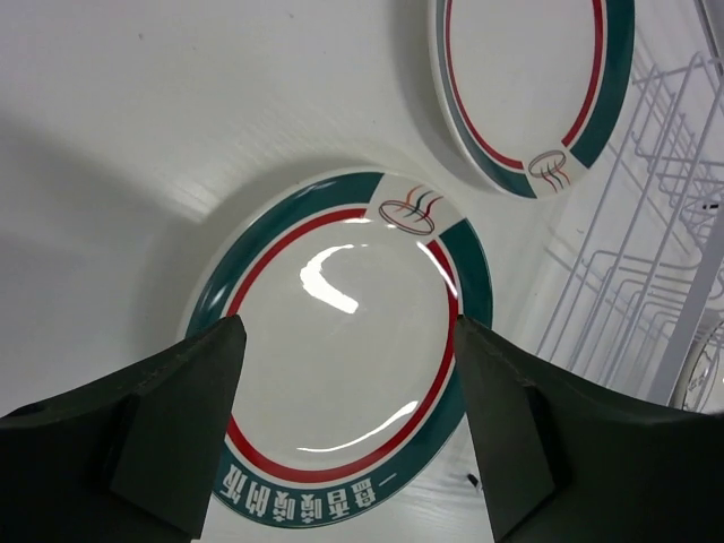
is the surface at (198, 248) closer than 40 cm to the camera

Yes.

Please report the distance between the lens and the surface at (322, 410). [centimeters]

About 25.4 cm.

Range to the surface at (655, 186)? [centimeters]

About 43.3 cm.

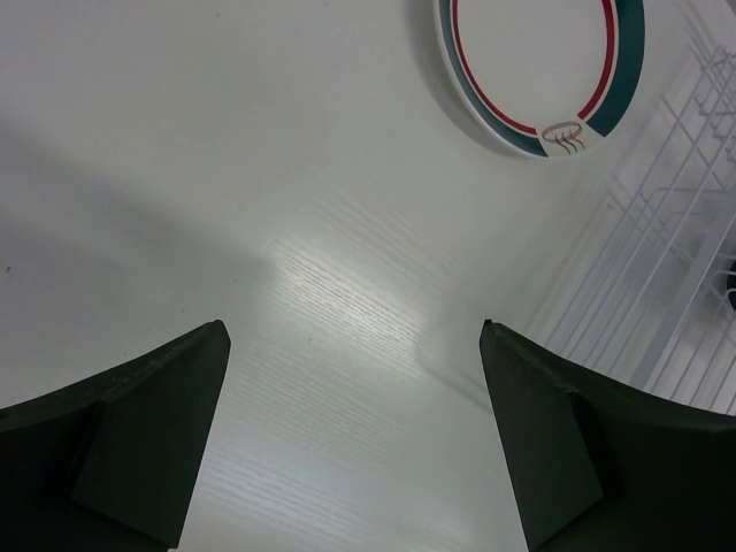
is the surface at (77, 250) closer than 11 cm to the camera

No.

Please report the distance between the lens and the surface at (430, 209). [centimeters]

About 32.0 cm.

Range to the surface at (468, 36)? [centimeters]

About 31.8 cm.

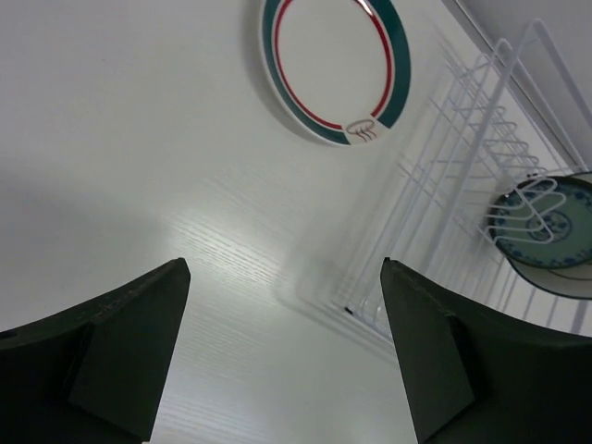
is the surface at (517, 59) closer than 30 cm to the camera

No.

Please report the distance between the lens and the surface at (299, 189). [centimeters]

About 38.2 cm.

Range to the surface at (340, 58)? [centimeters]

About 40.3 cm.

